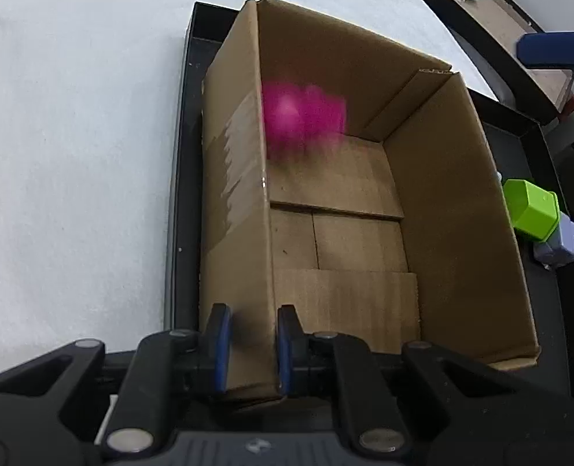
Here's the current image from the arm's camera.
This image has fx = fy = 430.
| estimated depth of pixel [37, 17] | 26 centimeters |
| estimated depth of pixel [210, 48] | 31 centimeters |
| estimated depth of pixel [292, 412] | 22 centimeters |
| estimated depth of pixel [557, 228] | 37 centimeters |
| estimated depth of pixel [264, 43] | 23 centimeters |
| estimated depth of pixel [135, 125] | 26 centimeters |
